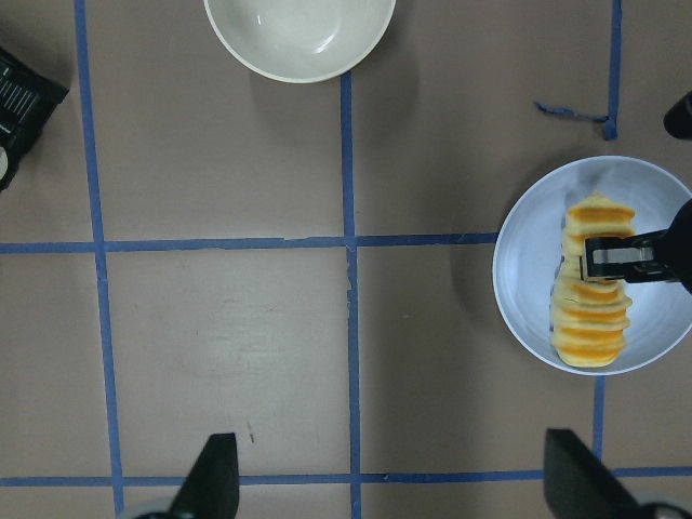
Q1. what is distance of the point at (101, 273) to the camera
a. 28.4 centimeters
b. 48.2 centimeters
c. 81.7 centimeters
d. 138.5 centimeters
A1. b

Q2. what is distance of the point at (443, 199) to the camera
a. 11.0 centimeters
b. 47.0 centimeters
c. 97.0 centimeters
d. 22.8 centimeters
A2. b

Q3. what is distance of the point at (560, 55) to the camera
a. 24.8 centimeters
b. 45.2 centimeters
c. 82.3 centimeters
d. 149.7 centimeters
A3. b

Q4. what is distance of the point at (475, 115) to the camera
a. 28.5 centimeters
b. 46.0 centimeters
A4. b

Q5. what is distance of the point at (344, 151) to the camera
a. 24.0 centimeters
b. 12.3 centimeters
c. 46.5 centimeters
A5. c

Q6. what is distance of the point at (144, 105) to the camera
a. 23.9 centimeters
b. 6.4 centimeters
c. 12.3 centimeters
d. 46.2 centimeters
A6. d

